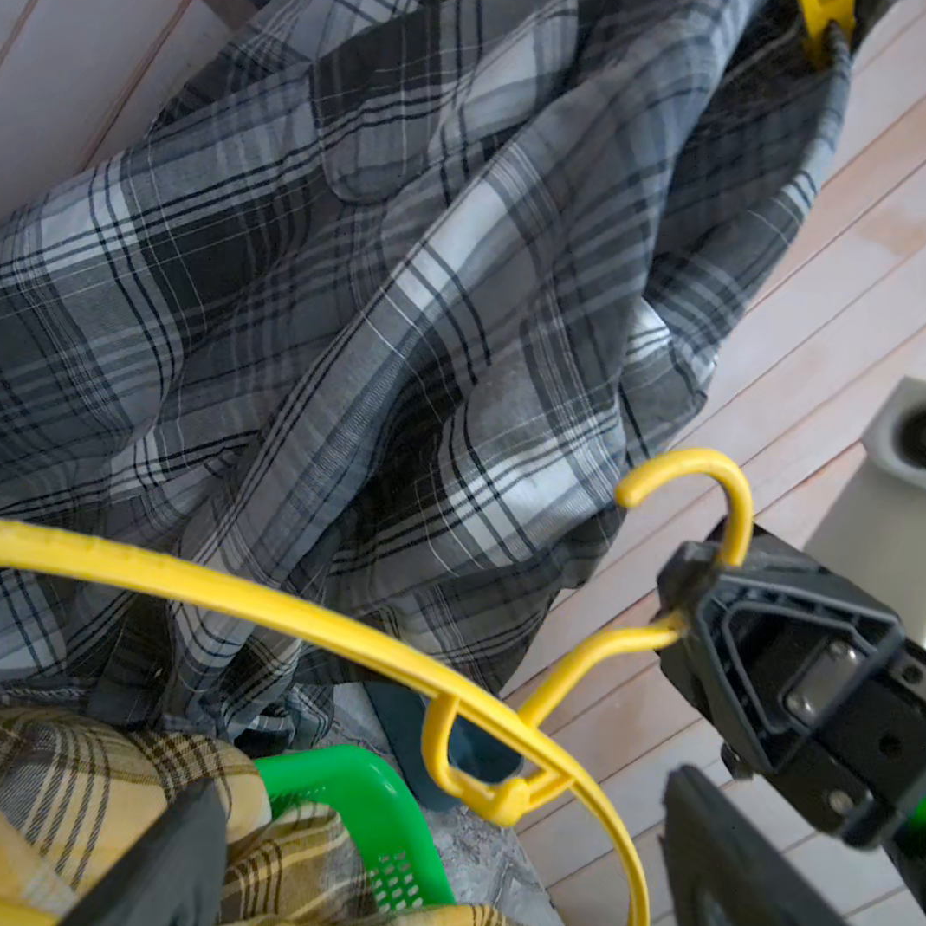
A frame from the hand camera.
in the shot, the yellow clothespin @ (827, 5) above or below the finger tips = above
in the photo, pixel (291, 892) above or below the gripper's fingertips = below
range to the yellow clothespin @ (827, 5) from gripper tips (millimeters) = 324
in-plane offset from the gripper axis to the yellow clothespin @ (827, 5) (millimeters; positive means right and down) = [163, -140]
